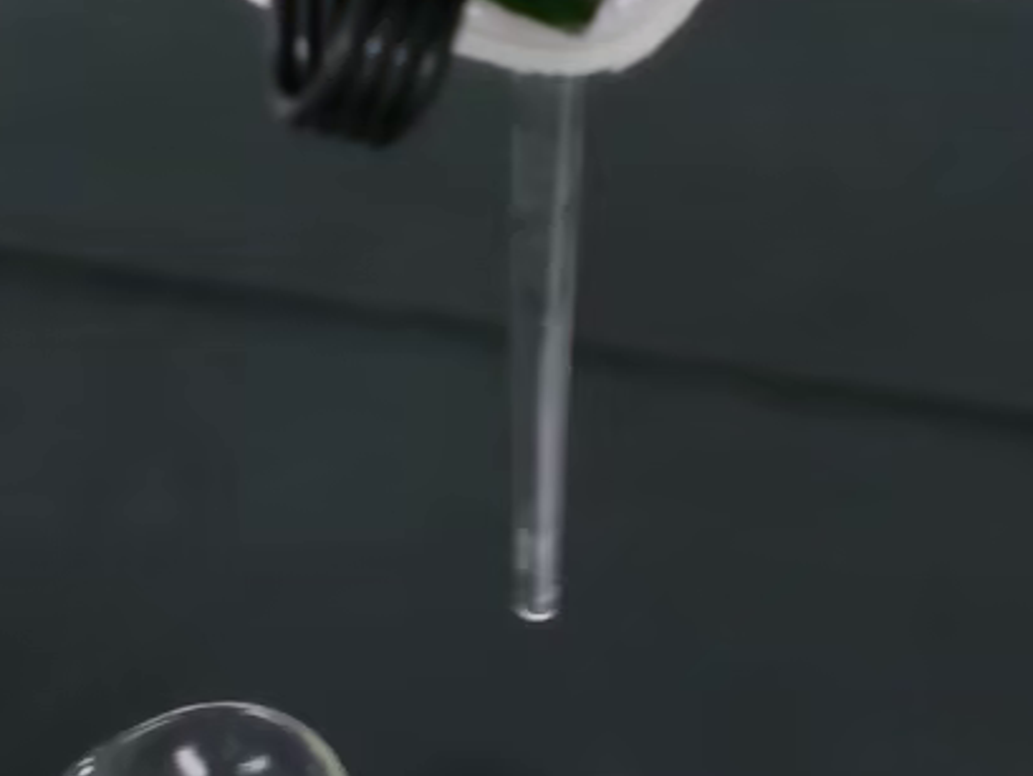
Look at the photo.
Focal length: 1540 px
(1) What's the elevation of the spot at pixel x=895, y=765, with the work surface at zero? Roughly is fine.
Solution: 0 centimetres.
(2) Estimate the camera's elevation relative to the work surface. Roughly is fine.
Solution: 43 centimetres.
